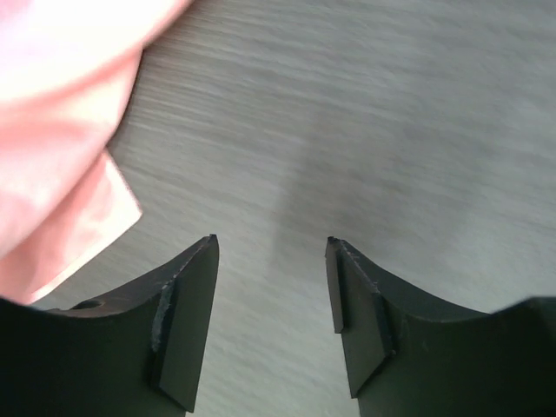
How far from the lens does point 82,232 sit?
26.5cm

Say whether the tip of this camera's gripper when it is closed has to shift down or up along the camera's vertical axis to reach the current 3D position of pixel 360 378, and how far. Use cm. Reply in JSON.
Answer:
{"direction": "down", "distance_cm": 3.2}

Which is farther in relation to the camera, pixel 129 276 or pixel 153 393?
pixel 129 276

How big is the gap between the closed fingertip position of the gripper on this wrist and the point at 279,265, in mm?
85

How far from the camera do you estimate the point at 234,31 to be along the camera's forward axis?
231 mm

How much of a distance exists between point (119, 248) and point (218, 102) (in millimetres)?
140

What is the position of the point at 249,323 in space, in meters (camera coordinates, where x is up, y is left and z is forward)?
(-0.082, 0.021, 0.240)

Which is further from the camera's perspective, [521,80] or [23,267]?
[23,267]

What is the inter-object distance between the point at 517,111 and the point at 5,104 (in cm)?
31.4

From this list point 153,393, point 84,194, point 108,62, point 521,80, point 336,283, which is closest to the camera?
point 153,393

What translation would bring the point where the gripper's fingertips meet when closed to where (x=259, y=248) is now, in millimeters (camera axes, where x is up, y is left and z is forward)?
(-10, 11, 86)

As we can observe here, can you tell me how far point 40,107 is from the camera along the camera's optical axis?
226mm

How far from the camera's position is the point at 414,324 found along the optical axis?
0.060m

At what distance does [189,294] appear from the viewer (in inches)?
4.10

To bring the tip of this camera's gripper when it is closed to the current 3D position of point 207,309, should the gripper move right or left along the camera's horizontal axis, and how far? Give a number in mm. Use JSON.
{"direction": "left", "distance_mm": 25}

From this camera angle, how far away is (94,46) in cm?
22.6

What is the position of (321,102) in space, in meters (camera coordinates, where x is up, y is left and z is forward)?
(0.067, -0.027, 0.216)

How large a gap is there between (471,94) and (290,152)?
0.110 metres

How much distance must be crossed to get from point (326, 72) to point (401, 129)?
5.9 cm

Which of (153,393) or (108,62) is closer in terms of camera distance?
(153,393)

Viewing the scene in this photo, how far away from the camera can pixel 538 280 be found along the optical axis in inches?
7.33

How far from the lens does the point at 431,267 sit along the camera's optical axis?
202 mm

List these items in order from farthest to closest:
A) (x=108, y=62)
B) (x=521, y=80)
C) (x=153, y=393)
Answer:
1. (x=108, y=62)
2. (x=521, y=80)
3. (x=153, y=393)

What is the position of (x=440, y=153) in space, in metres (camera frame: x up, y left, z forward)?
(0.032, -0.094, 0.198)

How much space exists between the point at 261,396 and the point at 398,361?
0.671 ft

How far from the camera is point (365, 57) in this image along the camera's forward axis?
0.679 feet

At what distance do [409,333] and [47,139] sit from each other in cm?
26.2
